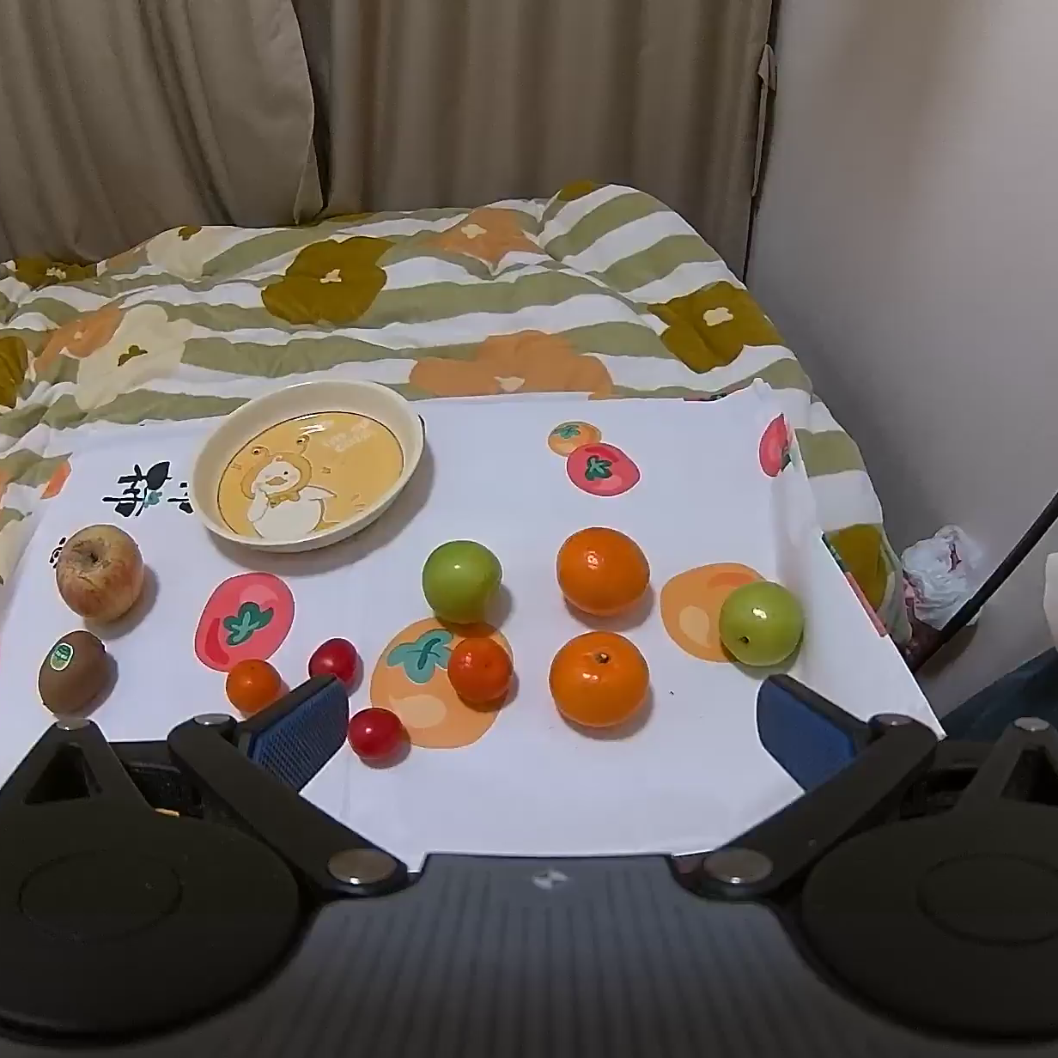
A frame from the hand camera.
Suppose two copies of the kiwi slid sideways at the same speed in opposite directions. Which way, right or left, is the one that exits the photo first going? Answer: left
With x increasing rightward, is the step dx from the image centre to the white bowl at (271, 474) positive? Answer: no
If the kiwi were moved halfway toward the large orange at (601, 568), would it then be right of the large orange at (601, 568) in the camera's view? Answer: no
If the cherry tomato at (376, 730) is towed to the right on screen, is it being pulled toward the large orange at (601, 568)? Answer: yes
A caption banner slides in from one edge of the photo. From which edge, bottom or top, must it come to cover the large orange at (601, 568) before the cherry tomato at (376, 730)? Answer: top
Which side edge of the image, left or right, would the white bowl at (271, 474) reach first if pushed sideways along the shortest route out? Answer: left
